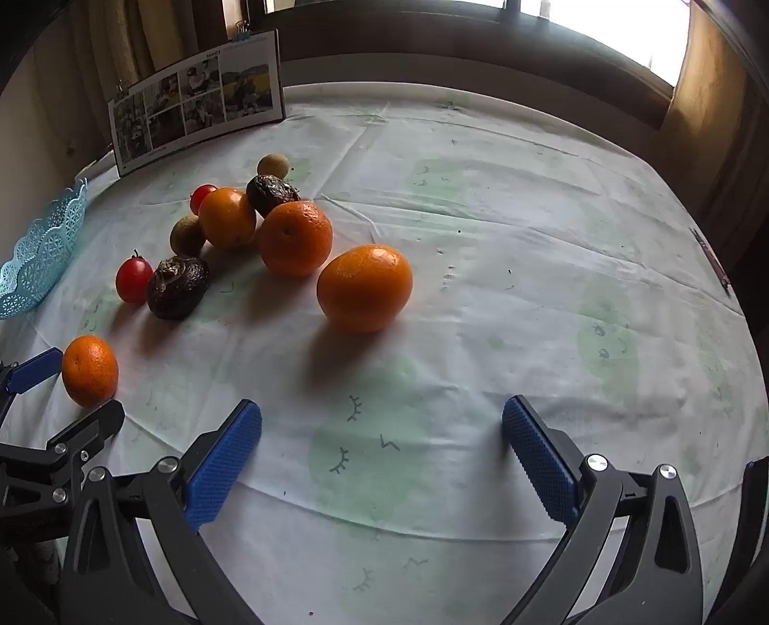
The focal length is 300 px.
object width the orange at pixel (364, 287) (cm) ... 3.4
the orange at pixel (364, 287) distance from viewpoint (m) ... 0.113
